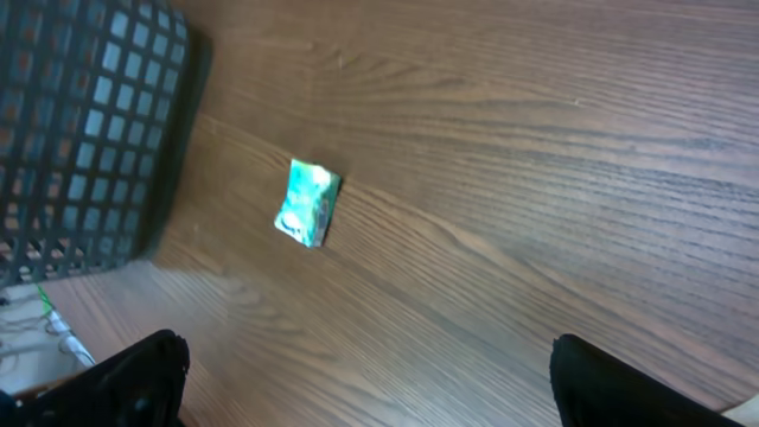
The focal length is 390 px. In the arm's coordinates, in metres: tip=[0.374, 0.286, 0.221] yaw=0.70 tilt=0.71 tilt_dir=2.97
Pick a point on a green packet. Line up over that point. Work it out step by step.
Green packet: at (306, 209)
Going straight down, the gripper lands at: (522, 284)
Offset right in the picture ≈ -0.186 m
Offset up in the picture ≈ 0.063 m
Picture right, in the arm's axes = (cos(yaw), sin(yaw)) = (cos(0.70), sin(0.70)) = (0.765, 0.644)
Picture up, in the arm's axes = (-sin(yaw), cos(yaw)) = (-0.644, 0.765)
Move = offset right * picture right + offset up * picture up = -0.186 * (0.765, 0.644) + 0.063 * (-0.644, 0.765) = (-0.183, -0.072) m
Goal = tip + move = (0.374, 0.286) + (-0.183, -0.072) = (0.191, 0.214) m
Distance to move = sqrt((-0.183)^2 + (-0.072)^2) = 0.197 m
Lined up before the move (within 0.02 m)? 0.197 >= 0.02, so no
